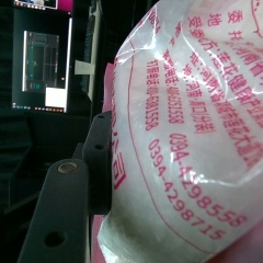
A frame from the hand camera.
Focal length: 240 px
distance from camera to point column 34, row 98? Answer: 5.9 feet
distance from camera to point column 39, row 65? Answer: 5.8 feet
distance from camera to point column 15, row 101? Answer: 5.9 feet
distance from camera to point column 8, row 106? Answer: 6.8 feet
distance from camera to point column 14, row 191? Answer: 5.2 feet
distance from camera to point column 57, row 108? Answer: 6.0 feet
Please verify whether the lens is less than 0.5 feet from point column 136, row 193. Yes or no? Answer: yes
